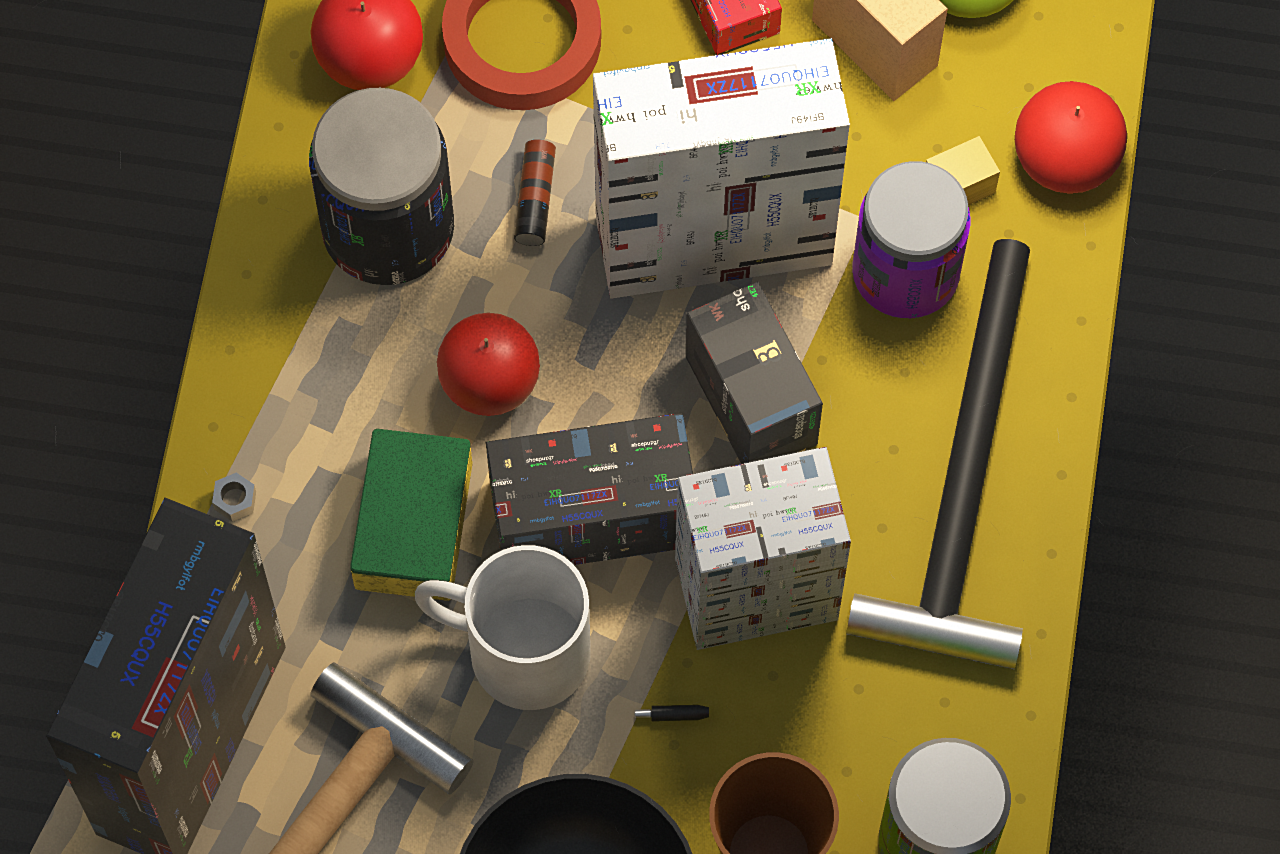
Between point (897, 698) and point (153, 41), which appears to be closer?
point (897, 698)

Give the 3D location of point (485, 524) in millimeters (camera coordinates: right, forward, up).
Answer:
(-101, 2432, -64)

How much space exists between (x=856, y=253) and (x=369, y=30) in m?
0.36

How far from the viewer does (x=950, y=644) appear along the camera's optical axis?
2.38 meters

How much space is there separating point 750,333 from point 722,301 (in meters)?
0.03

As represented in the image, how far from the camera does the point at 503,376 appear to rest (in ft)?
7.91

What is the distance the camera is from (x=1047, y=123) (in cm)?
246.8

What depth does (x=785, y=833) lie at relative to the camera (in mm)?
2353

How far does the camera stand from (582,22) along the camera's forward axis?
8.335 ft

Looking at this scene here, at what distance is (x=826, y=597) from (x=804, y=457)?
0.12 m

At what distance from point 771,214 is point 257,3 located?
1239mm

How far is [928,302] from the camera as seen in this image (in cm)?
246.1

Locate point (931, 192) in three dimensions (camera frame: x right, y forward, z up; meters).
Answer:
(0.188, 2.406, 0.151)

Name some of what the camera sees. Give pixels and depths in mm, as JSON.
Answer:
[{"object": "nut", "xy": [228, 486], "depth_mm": 2434}]

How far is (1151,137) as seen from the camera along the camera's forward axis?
11.426 ft

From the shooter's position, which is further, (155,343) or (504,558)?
(155,343)

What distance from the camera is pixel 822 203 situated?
2.40 meters
